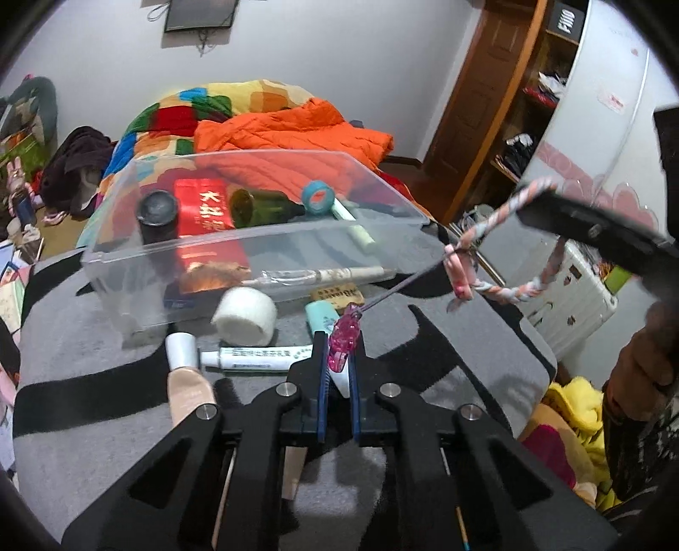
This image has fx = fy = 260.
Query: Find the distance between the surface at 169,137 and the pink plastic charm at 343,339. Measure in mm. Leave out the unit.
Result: 746
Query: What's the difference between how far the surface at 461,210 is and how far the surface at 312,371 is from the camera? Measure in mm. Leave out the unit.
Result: 1393
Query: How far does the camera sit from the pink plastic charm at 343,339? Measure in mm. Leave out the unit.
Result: 109
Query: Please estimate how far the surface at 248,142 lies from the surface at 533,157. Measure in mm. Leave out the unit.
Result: 1281
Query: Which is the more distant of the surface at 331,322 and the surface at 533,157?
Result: surface at 533,157
